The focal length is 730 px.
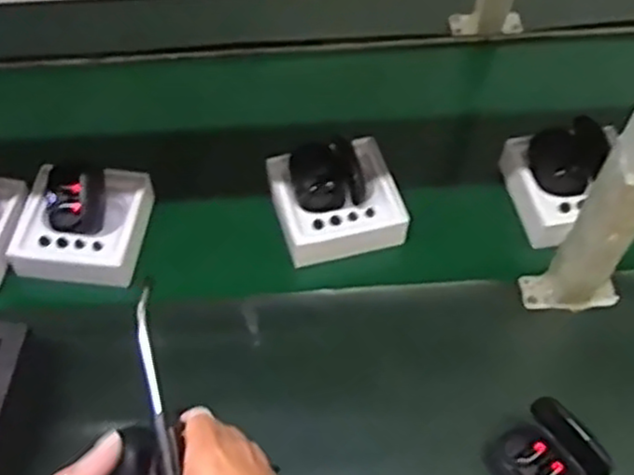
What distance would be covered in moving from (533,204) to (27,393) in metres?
0.597

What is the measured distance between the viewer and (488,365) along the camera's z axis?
31.51 inches

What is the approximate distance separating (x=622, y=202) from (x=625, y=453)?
28.1 cm

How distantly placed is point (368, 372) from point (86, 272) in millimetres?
332

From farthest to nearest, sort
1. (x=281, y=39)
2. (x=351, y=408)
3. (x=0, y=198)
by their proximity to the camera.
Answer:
(x=281, y=39), (x=0, y=198), (x=351, y=408)

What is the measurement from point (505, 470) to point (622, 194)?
276 mm

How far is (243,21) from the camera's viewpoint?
1.073 m

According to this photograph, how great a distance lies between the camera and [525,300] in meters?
0.823

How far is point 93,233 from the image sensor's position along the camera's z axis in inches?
33.14

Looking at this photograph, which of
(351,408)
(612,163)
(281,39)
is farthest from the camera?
(281,39)

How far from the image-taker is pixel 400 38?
3.654 ft

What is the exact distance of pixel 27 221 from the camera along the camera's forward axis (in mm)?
828

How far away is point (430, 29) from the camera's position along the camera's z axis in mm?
1096

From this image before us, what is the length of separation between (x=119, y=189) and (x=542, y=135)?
522mm

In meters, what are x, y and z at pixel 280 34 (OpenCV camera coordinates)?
(-0.056, -0.304, 1.099)

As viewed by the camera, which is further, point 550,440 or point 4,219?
point 4,219

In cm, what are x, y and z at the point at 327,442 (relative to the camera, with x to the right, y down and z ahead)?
(1.0, 21.4, 75.1)

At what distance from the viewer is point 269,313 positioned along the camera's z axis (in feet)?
2.657

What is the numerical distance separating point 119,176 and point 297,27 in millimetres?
384

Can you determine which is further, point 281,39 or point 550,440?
point 281,39

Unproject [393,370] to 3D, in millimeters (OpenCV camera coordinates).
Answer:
(81, 144, 781)

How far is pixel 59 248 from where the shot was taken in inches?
32.55

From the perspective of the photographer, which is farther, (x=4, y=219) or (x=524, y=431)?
(x=4, y=219)
